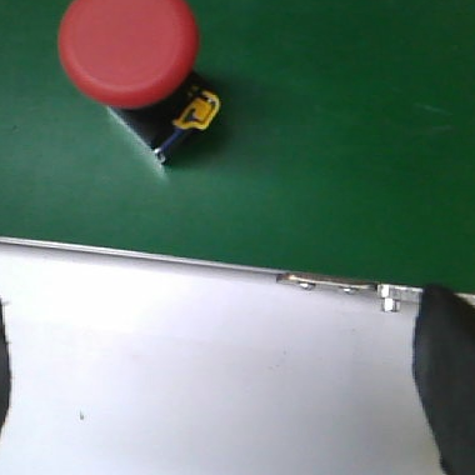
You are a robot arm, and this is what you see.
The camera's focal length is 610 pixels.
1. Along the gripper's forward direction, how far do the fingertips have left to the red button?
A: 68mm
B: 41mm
A
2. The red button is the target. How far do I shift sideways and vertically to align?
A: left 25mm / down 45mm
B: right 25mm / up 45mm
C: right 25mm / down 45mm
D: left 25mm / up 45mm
D
